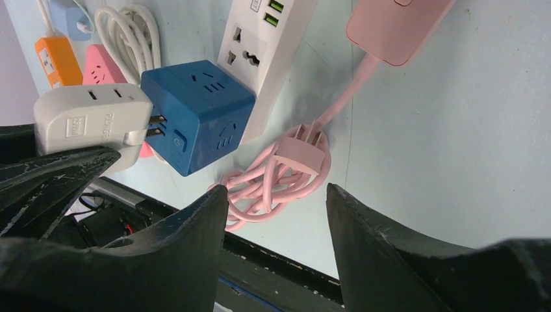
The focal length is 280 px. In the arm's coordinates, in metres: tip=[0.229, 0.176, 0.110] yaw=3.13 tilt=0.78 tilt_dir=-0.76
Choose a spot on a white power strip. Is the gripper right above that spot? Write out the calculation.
White power strip: pixel (266, 25)
Spot straight below the gripper: (349, 141)
Error right in the image ~ -0.054 m
Error up in the image ~ 0.084 m
Image right, in the arm's axes = (cos(yaw), sin(yaw)) = (cos(3.13), sin(3.13)) = (-1.000, 0.012)
Image up, in the arm's axes = (-sin(yaw), cos(yaw)) = (-0.012, -1.000)
Move = error right * image right + error up * image up = -0.054 * (-1.000, 0.012) + 0.084 * (-0.012, -1.000) = (0.053, -0.085) m
Target = tip + move = (0.229, 0.176) + (0.053, -0.085) = (0.282, 0.091) m
Length of the move = sqrt(0.053**2 + (-0.085)**2) = 0.100 m
Lined up (within 0.02 m)? 0.100 >= 0.02, so no
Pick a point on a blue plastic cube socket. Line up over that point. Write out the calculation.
Blue plastic cube socket: pixel (203, 102)
Spot straight below the gripper: (349, 141)
Error right in the image ~ -0.070 m
Error up in the image ~ 0.036 m
Image right, in the arm's axes = (cos(yaw), sin(yaw)) = (cos(3.13), sin(3.13)) = (-1.000, 0.012)
Image up, in the arm's axes = (-sin(yaw), cos(yaw)) = (-0.012, -1.000)
Move = error right * image right + error up * image up = -0.070 * (-1.000, 0.012) + 0.036 * (-0.012, -1.000) = (0.070, -0.037) m
Target = tip + move = (0.229, 0.176) + (0.070, -0.037) = (0.299, 0.139) m
Length of the move = sqrt(0.070**2 + (-0.037)**2) = 0.079 m
Lined up already (within 0.02 m)? 0.079 >= 0.02, so no
